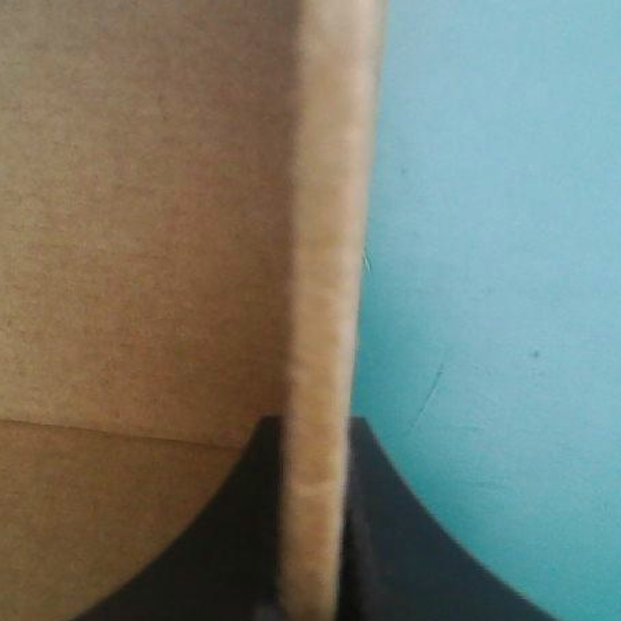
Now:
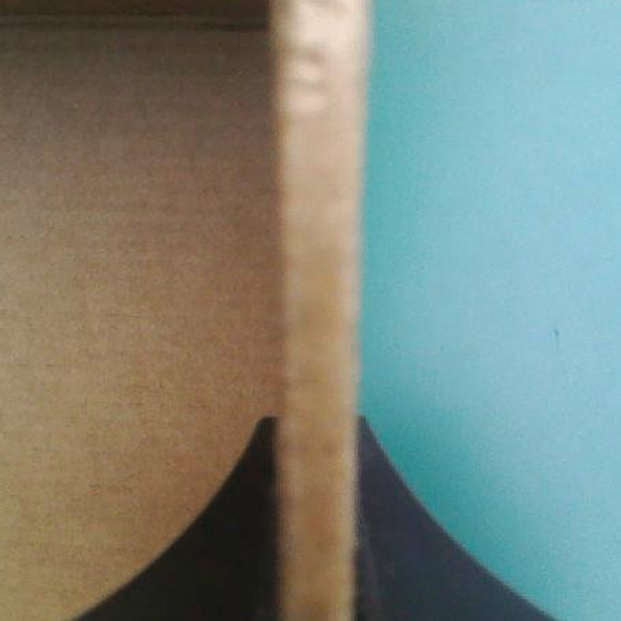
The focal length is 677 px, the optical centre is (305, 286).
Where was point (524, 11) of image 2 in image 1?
out of view
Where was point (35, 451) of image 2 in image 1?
out of view
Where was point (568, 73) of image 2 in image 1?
out of view
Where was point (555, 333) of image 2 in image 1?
out of view
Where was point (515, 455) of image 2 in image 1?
[532, 92]
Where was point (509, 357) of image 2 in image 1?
out of view
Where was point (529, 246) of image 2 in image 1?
out of view
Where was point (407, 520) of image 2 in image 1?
on the gripper
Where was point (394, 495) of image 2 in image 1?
on the gripper
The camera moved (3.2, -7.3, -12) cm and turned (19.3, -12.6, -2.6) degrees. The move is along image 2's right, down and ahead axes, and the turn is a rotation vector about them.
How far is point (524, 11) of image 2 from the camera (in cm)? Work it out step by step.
In image 1: out of view, so can't triangulate
Depth: about 43.3 cm
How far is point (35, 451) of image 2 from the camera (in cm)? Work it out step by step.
In image 1: out of view, so can't triangulate
Depth: about 16.6 cm
